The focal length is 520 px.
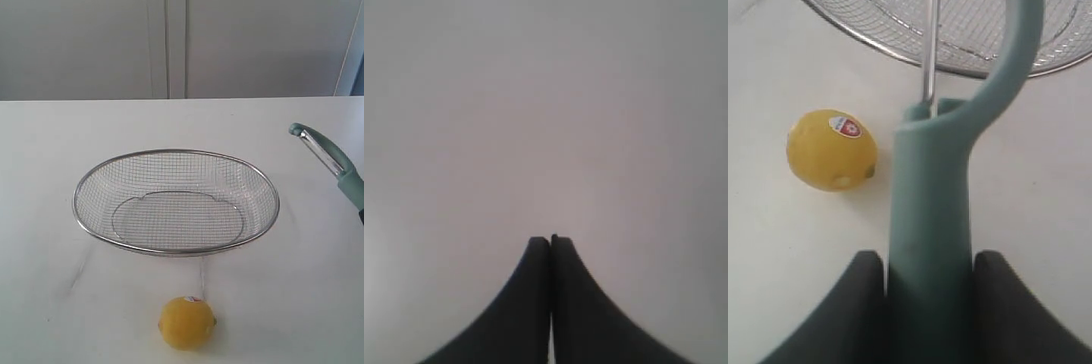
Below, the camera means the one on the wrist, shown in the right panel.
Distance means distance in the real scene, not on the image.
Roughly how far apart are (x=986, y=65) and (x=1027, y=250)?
0.141 metres

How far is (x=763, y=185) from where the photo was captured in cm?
40.6

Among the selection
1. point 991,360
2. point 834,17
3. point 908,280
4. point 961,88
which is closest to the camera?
point 991,360

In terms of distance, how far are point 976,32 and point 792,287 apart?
0.778ft

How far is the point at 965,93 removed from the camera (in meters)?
0.390

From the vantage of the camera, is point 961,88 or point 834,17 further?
point 961,88

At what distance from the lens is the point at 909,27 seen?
40.9 cm

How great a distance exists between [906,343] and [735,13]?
0.438 m

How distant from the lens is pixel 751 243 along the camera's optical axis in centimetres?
39.6

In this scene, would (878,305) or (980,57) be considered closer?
(878,305)

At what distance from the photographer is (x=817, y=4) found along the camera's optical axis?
357mm

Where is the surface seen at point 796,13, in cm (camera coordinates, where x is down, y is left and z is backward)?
(-14.4, 9.7, -44.1)

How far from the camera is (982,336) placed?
83mm

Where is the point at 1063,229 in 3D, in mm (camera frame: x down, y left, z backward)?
(32, -104, -353)

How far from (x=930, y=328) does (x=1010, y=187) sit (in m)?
0.282

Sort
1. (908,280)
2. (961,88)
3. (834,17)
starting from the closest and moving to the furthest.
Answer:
(908,280)
(834,17)
(961,88)

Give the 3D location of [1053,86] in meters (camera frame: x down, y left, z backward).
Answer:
(-0.070, -0.106, -0.379)

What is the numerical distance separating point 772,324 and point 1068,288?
206 millimetres

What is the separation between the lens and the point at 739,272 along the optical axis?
392 millimetres

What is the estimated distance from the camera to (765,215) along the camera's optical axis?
0.400m

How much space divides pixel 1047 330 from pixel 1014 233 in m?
0.282

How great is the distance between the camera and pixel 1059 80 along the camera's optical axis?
37.9 cm

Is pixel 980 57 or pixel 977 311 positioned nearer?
pixel 977 311
